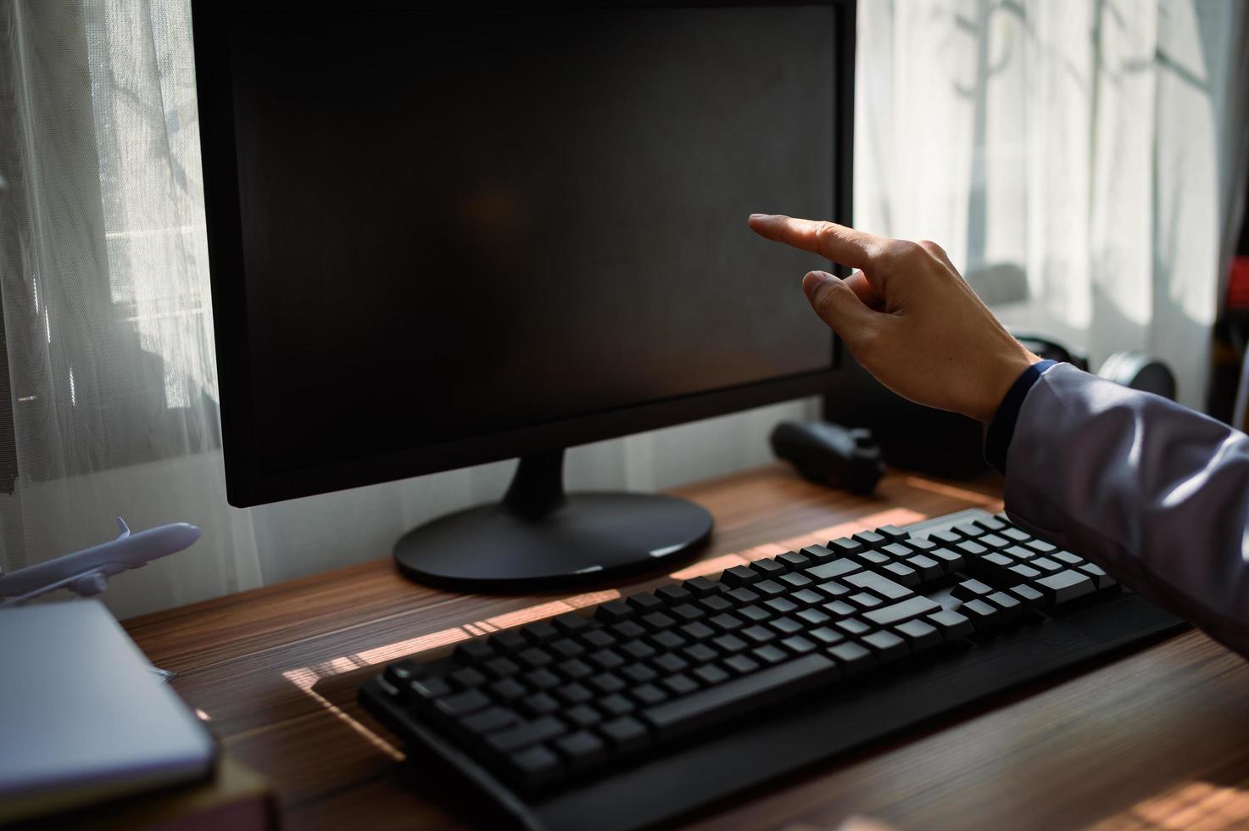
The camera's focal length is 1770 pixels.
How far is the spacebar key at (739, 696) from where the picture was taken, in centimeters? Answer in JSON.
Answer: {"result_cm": 90.9}
